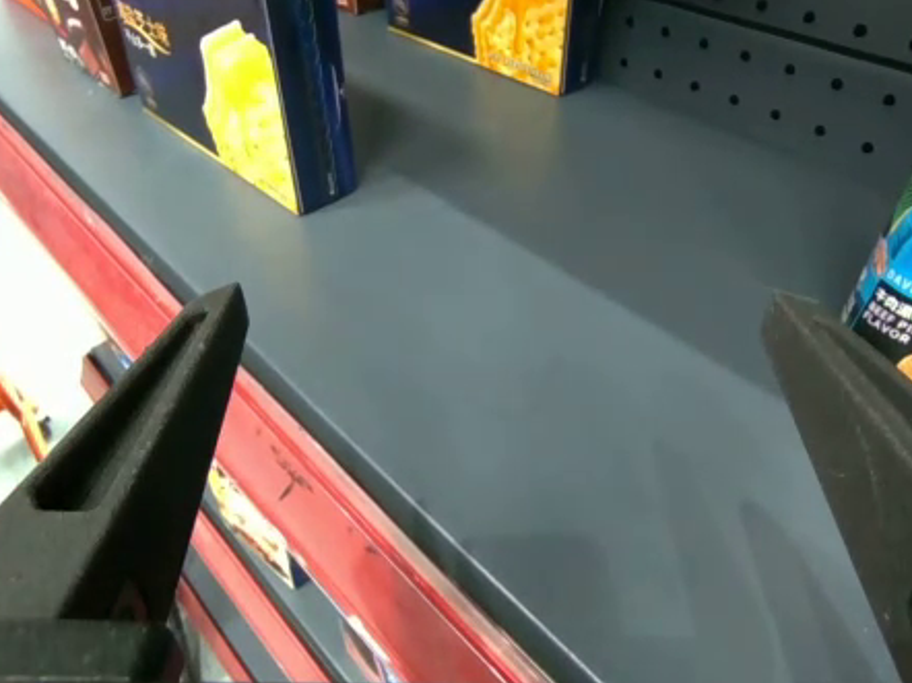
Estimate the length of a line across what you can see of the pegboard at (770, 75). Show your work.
Real span ≈ 5.5 cm
Endpoints: (753, 137), (782, 38)
Span in the image = √((782 − 753)² + (137 − 38)²) = 103 px
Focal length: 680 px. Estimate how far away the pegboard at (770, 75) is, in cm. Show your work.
Distance = focal length × real span ÷ span in the image = 680 × 5.5 ÷ 103 = 36.3 cm
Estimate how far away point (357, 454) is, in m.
0.238
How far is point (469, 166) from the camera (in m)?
0.368
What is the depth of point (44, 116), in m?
0.404
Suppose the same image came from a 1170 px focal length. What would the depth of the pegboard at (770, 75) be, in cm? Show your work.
Distance = focal length × real span ÷ span in the image = 1170 × 5.5 ÷ 103 = 62.5 cm
